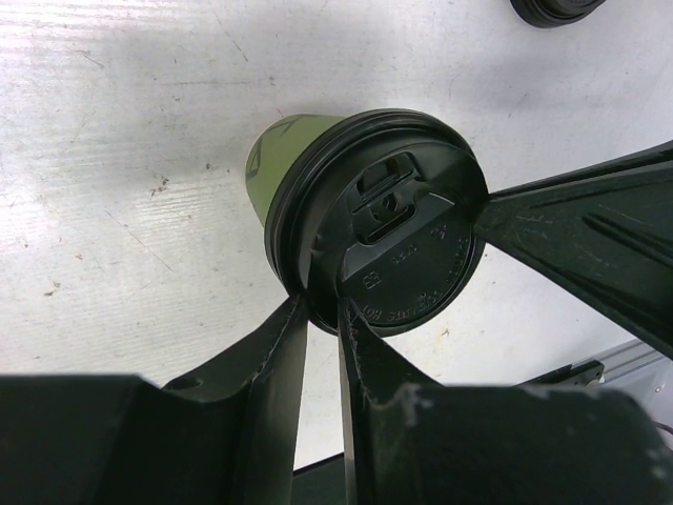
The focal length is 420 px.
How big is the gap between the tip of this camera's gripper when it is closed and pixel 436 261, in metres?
0.047

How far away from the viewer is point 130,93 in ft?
0.634

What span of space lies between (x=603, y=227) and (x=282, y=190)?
104 millimetres

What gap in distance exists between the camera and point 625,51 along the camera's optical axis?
1.003 ft

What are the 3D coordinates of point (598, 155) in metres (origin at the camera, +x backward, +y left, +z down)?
(-0.344, -0.223, -0.086)

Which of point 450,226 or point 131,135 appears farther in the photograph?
point 131,135

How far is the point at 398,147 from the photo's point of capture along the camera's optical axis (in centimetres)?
13.0

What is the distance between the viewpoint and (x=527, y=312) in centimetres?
40.1

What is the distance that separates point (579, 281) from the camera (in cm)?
13.5

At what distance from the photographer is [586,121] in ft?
1.055

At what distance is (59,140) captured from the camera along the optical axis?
0.190 m

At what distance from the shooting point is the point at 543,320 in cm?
41.8

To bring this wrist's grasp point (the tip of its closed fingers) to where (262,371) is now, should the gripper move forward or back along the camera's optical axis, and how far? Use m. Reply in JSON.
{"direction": "back", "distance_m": 0.069}

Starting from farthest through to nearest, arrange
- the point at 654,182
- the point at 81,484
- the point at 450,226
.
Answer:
the point at 450,226, the point at 654,182, the point at 81,484

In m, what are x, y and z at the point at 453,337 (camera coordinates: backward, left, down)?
(-0.371, -0.107, 0.072)

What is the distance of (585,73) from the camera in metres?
0.300

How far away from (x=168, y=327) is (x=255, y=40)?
17.1cm

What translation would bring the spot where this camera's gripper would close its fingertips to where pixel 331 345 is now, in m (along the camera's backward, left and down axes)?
(-0.167, -0.003, 0.050)

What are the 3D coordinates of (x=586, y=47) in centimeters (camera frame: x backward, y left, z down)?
(-29.0, -17.9, -14.8)

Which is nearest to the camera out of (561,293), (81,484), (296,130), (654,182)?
(81,484)

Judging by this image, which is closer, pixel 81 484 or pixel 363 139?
pixel 81 484

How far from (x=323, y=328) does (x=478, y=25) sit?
8.44 inches

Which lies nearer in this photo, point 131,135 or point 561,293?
point 131,135

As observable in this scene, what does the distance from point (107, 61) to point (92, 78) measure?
0.010 m

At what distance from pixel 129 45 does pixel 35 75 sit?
0.135ft

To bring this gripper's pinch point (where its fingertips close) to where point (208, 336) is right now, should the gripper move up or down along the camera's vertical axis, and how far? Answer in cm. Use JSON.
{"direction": "down", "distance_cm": 3.4}

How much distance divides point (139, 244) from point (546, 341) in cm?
40.8
